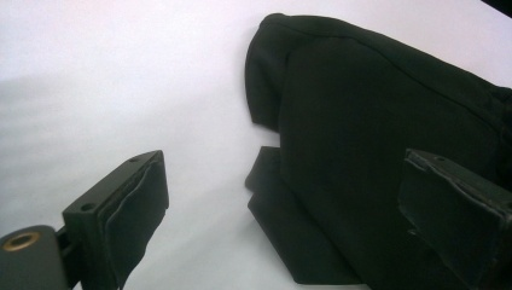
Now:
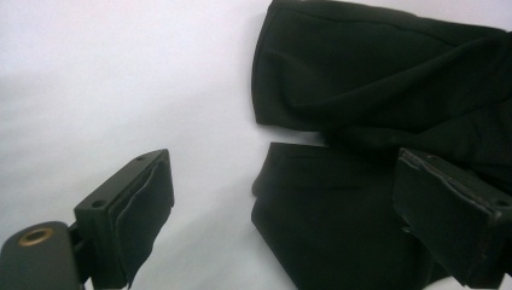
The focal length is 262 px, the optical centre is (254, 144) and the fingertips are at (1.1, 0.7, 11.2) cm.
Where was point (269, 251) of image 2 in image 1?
[270, 245]
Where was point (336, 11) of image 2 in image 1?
[314, 26]
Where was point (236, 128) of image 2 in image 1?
[234, 128]
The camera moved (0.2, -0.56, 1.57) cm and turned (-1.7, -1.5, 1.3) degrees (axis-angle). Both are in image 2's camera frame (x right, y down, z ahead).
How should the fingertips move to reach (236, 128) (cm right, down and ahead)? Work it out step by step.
Match in image 1: (234, 128)
Lens distortion: small
Without the rotation = (234, 128) rotated by (1.7, 1.5, -1.3) degrees = (240, 121)
Shift in y = 121 − 128 = -7 px, too small to triangulate
Depth ≈ 17.0 cm
Right of the camera = (x − centre x) × depth ÷ focal length = (236 − 254) × 17.0 ÷ 262 = -1.2 cm
Down from the camera = (y − centre y) × depth ÷ focal length = (128 − 144) × 17.0 ÷ 262 = -1.0 cm
Offset = (right, down, depth) − fingertips = (-1.2, -1.0, 17.0) − (1.1, 0.7, 11.2) = (-2.3, -1.7, 5.8) cm
Between the fingers? no
